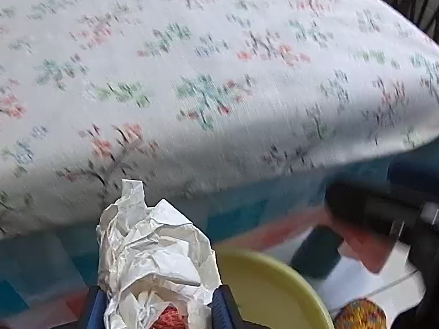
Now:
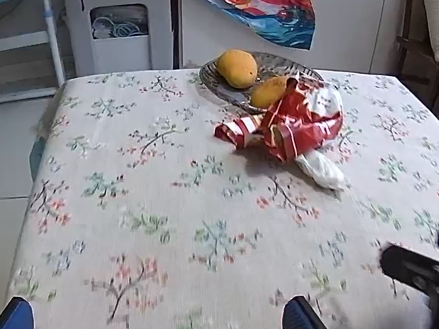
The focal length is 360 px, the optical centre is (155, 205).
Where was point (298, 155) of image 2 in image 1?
out of view
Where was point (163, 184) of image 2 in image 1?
out of view
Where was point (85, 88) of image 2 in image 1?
out of view
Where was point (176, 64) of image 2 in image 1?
out of view
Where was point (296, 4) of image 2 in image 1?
out of view
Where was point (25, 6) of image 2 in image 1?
out of view
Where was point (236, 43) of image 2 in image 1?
out of view
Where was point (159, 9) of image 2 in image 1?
out of view
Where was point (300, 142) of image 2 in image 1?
out of view
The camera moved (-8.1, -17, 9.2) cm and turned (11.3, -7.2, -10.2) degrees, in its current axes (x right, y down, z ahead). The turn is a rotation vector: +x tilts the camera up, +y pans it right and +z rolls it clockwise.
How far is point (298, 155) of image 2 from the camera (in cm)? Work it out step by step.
In image 1: out of view, so can't triangulate
Depth by eye ≈ 29.7 cm
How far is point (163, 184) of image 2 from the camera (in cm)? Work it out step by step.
In image 1: out of view, so can't triangulate
Depth by eye ≈ 30.3 cm
